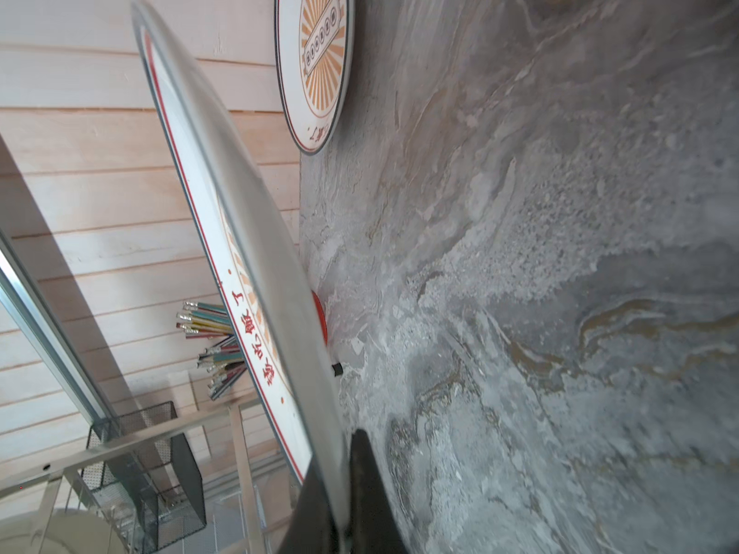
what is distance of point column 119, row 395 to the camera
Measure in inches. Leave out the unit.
21.9
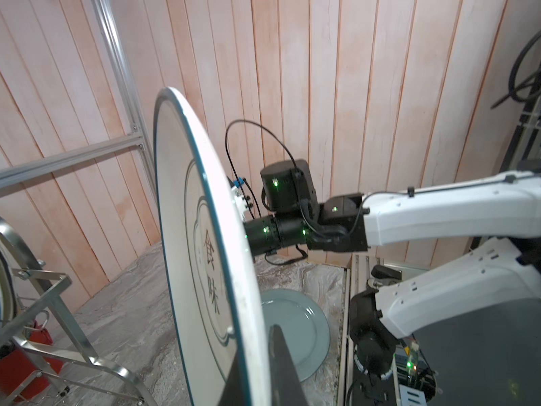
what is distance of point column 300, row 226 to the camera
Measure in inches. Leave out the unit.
13.8
